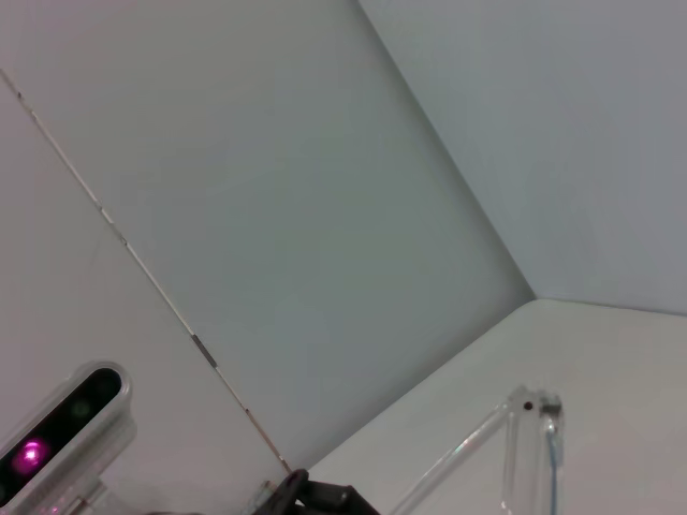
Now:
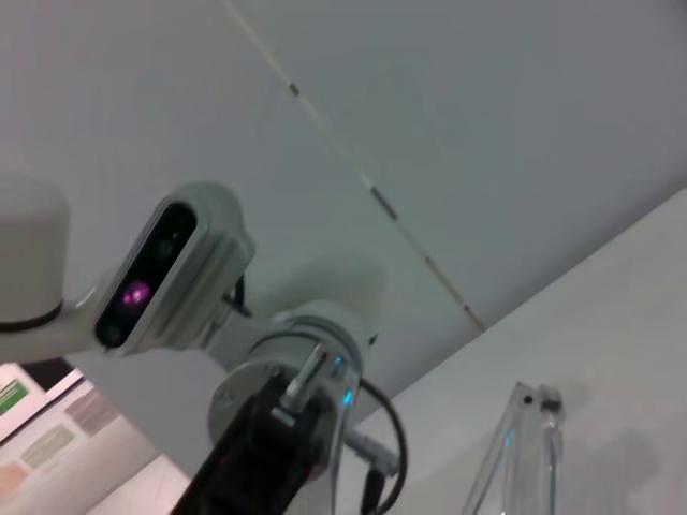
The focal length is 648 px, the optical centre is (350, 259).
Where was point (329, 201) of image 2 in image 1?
[149, 346]
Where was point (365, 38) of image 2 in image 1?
[195, 199]
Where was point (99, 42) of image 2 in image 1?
out of view
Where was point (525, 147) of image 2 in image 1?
[337, 304]
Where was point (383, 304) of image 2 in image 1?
[198, 451]
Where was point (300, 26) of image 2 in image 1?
[133, 183]
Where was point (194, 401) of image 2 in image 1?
out of view
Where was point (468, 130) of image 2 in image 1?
[287, 286]
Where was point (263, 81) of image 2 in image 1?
[92, 229]
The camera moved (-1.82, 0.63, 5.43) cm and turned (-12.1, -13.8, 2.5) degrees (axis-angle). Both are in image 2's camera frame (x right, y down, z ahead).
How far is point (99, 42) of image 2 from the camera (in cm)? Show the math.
In image 1: out of view, so can't triangulate
Depth by eye ≈ 62.1 cm
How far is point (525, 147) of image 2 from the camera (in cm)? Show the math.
In image 1: (337, 304)
Lens distortion: small
Corrected for the turn = (337, 304) rotated by (12.1, 13.8, -2.5) degrees = (496, 162)
Shift in x = 496 − 525 = -29 px
Pixels from centre = 496 − 350 = 146 px
Depth = (focal length × move right − pixels from centre × move ahead) ÷ shift = (648 × (-1.82) − 146 × 5.43) ÷ (-29) = (-1179.36 − 792.78) ÷ (-29) = -1972.14 ÷ (-29) = 68.0 cm
